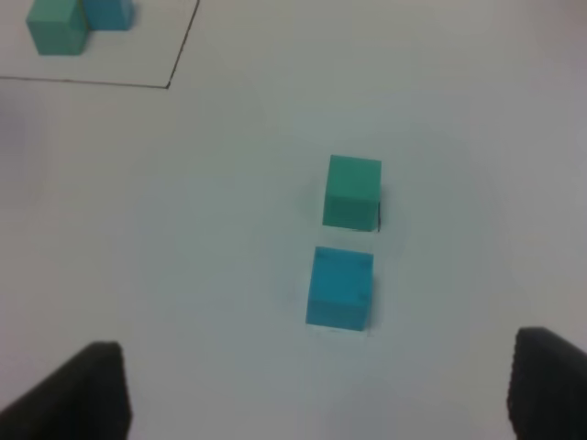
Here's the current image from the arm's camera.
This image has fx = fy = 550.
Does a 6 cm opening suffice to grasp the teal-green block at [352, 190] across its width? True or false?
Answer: True.
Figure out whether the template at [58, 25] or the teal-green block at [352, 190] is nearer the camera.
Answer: The teal-green block.
